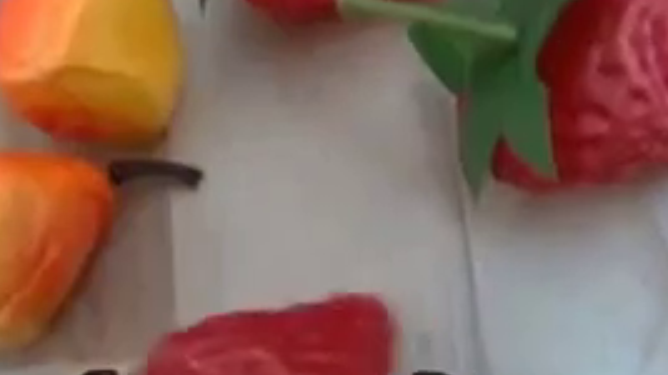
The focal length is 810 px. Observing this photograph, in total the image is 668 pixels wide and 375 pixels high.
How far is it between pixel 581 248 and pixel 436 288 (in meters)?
0.02

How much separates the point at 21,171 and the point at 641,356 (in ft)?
0.29

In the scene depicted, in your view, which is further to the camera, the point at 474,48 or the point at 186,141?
the point at 186,141

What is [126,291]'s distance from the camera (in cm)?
12.2

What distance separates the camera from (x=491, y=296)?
0.12m

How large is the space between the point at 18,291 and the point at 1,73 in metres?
0.03

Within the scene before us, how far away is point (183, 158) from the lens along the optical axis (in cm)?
13.0

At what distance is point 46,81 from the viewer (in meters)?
0.11

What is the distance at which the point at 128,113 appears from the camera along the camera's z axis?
117mm

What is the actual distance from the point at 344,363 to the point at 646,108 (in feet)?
0.15

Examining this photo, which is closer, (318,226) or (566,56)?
(566,56)

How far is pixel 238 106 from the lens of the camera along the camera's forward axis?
0.437 feet

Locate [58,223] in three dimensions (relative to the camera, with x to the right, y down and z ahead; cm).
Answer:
(-3.8, 0.5, 10.7)

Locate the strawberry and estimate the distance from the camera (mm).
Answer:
(351,353), 104 mm

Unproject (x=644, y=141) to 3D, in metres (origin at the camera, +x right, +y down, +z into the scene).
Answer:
(0.036, -0.005, 0.105)

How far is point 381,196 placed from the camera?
0.13m

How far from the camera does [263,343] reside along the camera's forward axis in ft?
0.34
